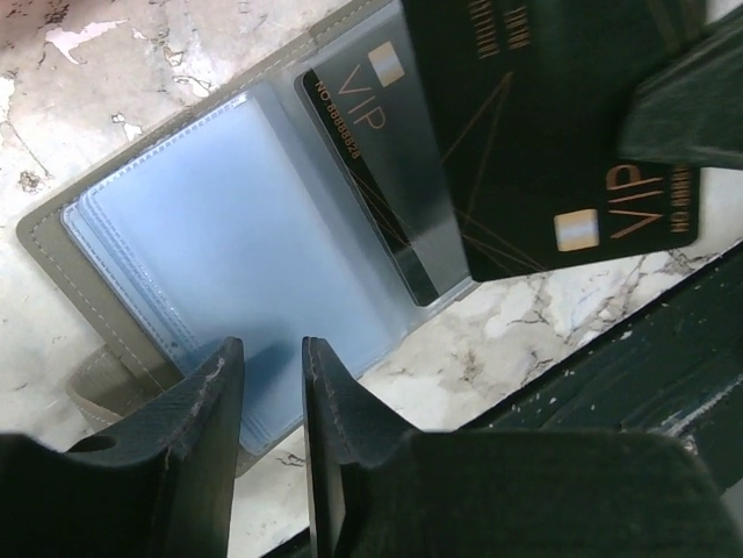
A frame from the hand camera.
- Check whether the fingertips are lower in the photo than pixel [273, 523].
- No
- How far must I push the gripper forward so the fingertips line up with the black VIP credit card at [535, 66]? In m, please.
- Approx. 0.022 metres
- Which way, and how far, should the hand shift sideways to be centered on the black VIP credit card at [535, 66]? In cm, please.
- Right 5.8 centimetres
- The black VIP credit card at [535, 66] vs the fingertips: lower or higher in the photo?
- Higher
